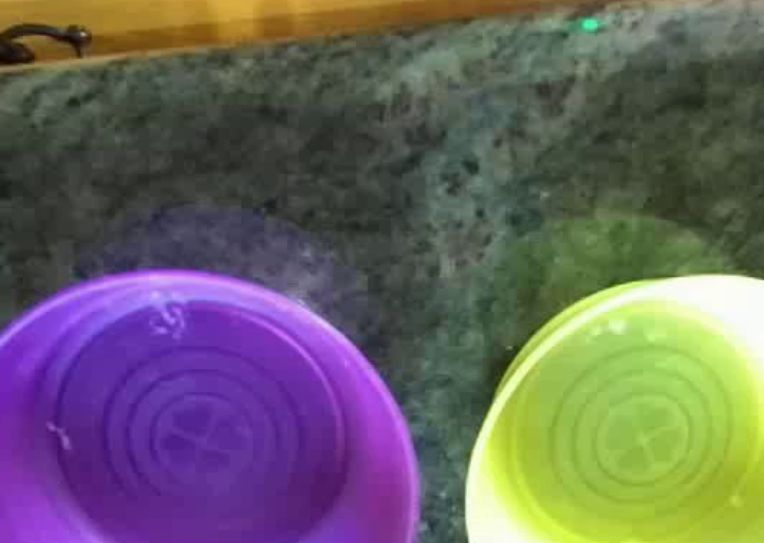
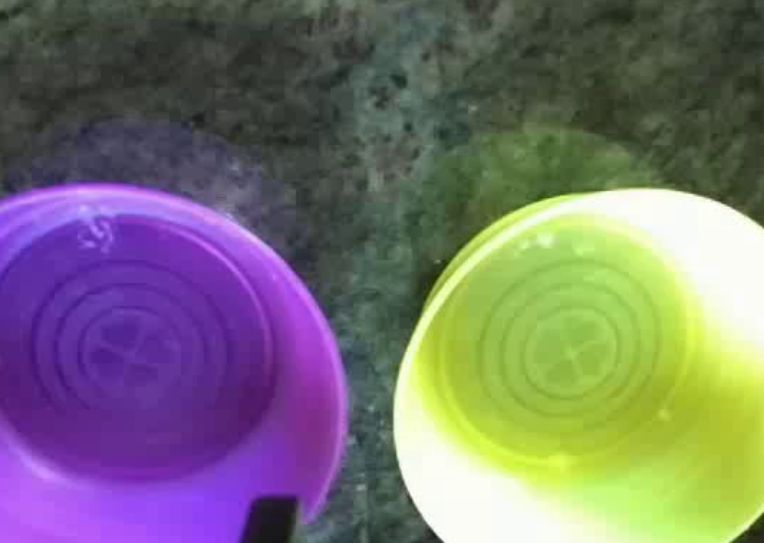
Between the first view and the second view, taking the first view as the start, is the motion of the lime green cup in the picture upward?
Yes
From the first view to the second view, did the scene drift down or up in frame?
Up
